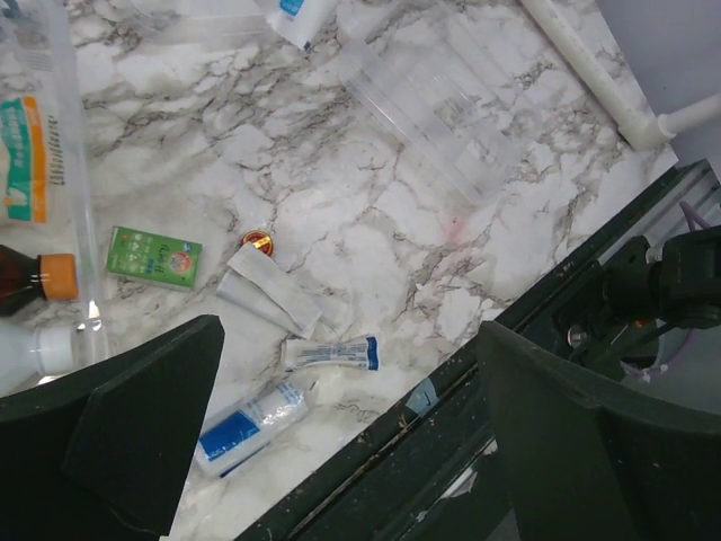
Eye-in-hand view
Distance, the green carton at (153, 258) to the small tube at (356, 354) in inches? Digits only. 6.9
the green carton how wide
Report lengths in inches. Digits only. 1.3
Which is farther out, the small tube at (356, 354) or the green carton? small tube
